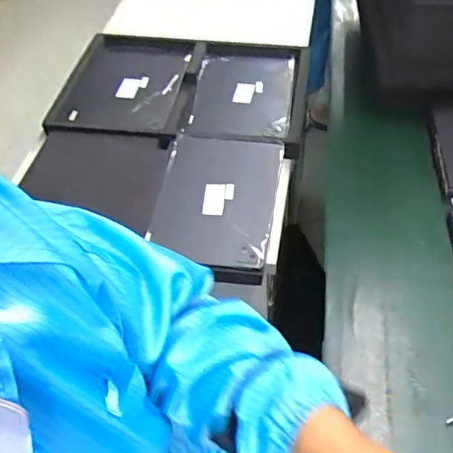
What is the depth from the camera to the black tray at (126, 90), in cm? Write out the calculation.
Edge pixels: (44, 129), (192, 46)
Actual size parallel to the image plane ≈ 30.9 cm
Size in the image = sqrt((192 - 44)^2 + (129 - 46)^2) = 170 px
Focal length ≈ 500 px
Distance from the camera = focal length * actual size / size in the image = 500 * 30.9 / 170 = 90.9 cm
